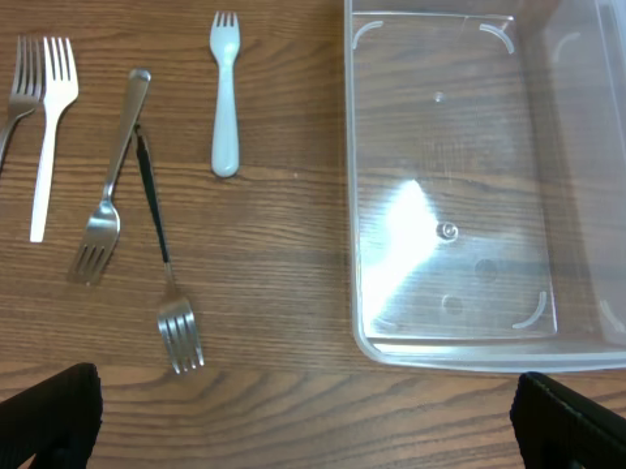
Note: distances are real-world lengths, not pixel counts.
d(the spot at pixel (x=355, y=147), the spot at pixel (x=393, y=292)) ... 0.122 m.
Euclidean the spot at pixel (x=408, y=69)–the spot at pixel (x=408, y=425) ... 0.293 m.
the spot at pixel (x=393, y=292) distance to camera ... 0.326 m.
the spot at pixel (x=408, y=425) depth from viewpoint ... 0.304 m.
